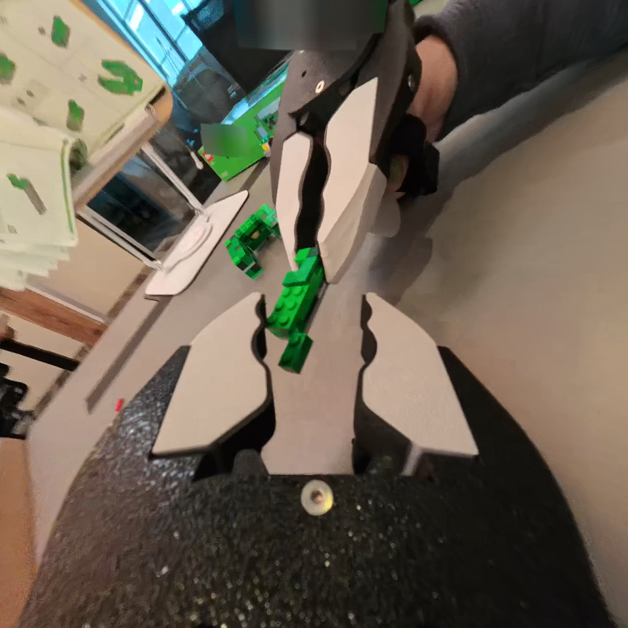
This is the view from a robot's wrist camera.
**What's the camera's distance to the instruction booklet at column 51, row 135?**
271 millimetres.

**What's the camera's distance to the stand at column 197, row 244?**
445 millimetres.

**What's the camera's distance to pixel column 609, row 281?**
118 millimetres.

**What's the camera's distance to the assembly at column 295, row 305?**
121 millimetres.

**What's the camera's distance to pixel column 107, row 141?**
346 millimetres.

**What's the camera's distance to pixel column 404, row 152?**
133 millimetres.

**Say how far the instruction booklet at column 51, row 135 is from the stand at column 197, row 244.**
200 millimetres.

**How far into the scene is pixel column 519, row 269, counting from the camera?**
142 millimetres.

